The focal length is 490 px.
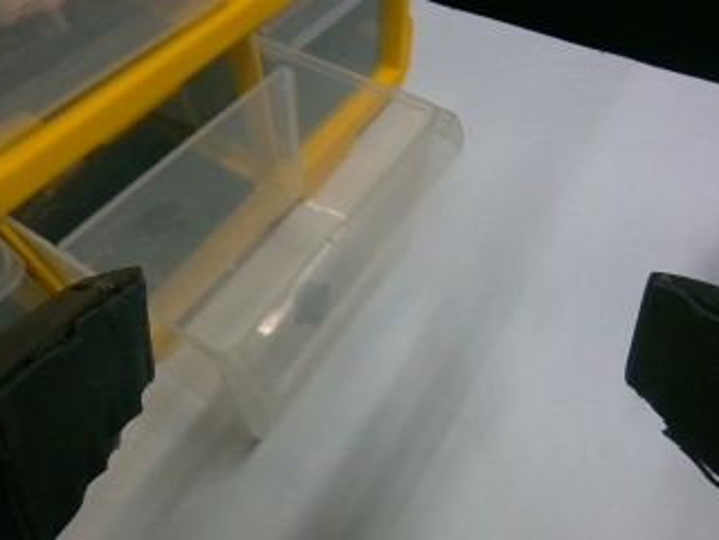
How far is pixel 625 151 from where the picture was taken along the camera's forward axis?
0.310 m

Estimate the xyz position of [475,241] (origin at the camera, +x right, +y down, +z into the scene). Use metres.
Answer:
(0.063, -0.015, 0.269)

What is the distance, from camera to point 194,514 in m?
0.190

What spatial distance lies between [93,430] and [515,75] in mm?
363

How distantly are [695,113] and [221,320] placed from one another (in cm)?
33.3

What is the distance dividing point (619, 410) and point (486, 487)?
0.070 meters

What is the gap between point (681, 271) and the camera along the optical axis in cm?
25.9

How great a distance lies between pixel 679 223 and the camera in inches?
10.91

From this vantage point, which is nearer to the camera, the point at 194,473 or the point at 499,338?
the point at 194,473

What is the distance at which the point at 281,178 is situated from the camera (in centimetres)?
24.3

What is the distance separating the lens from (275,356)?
0.134 metres

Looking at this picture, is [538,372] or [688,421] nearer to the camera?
[688,421]

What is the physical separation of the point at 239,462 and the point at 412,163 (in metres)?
0.140

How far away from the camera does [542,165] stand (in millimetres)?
303

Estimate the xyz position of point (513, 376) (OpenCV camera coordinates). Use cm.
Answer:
(7.0, 4.9, 22.5)

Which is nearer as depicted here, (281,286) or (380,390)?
(380,390)

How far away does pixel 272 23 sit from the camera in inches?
7.98
